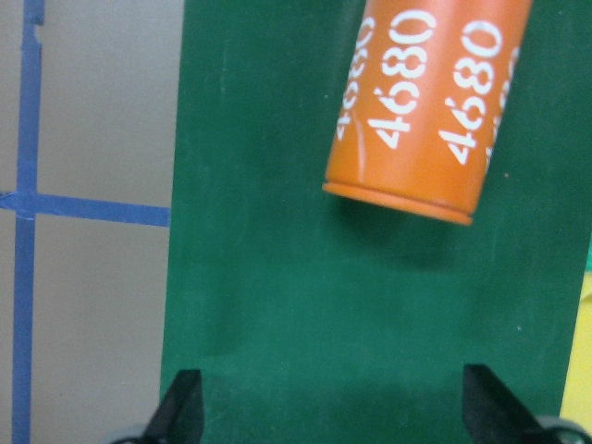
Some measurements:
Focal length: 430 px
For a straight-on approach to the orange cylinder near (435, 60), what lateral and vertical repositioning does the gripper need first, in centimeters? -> 2.6 to the right; 10.6 up
